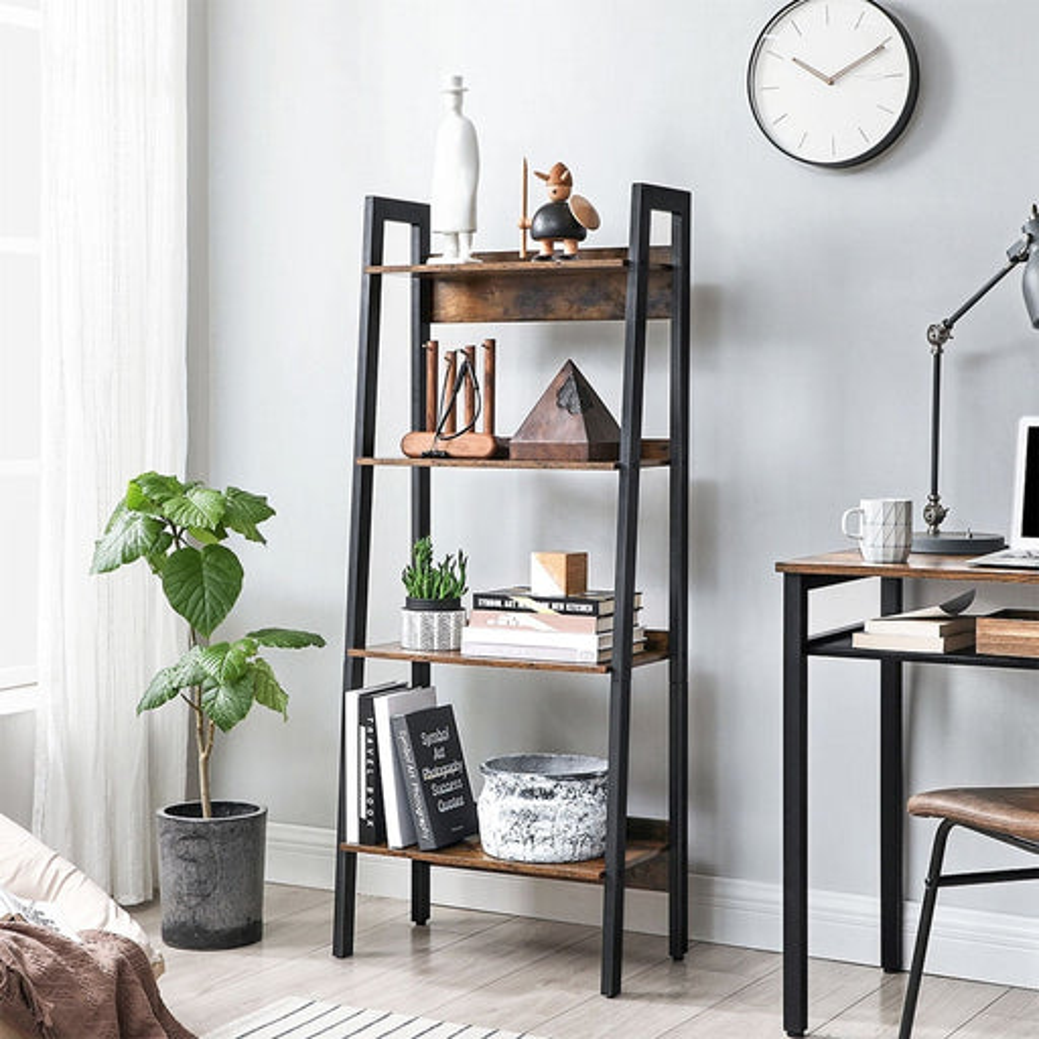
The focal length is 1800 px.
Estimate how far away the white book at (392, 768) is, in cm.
354.7
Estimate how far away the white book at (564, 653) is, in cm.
342.1
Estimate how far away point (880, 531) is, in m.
3.078
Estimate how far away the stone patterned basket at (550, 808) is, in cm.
341.6
